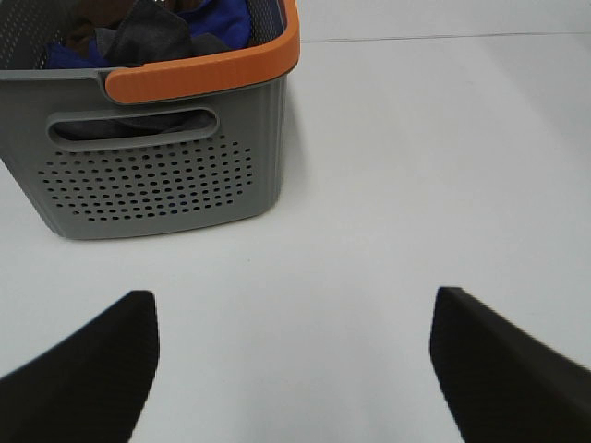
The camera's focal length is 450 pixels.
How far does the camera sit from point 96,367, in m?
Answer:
Close to 0.086 m.
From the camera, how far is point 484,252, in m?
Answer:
I'd estimate 0.443 m.
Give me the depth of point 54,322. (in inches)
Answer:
Its depth is about 15.1 in.
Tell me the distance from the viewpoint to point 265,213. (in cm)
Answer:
About 47.0 cm from the camera.
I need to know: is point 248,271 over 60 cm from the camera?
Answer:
no
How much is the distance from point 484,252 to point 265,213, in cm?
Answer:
About 21.8 cm apart.
